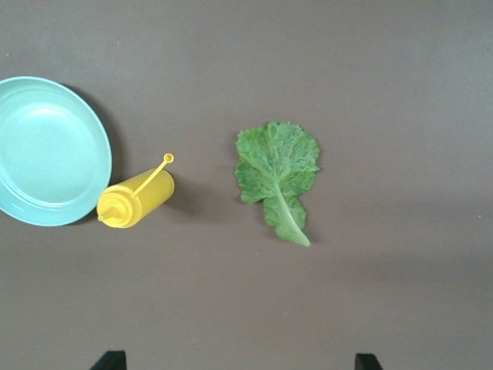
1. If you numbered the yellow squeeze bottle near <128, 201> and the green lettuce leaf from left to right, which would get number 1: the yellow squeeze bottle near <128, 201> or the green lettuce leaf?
the yellow squeeze bottle
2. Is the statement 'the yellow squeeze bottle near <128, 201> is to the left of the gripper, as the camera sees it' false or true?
true
